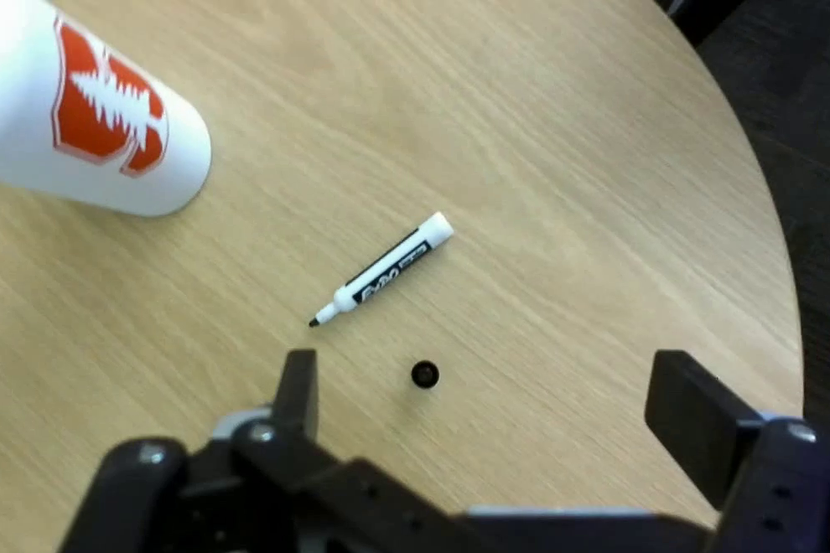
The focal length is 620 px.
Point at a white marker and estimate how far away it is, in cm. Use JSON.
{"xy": [433, 231], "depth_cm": 41.4}
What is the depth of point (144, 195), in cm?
40.1
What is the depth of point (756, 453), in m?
0.104
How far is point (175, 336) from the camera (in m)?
0.459
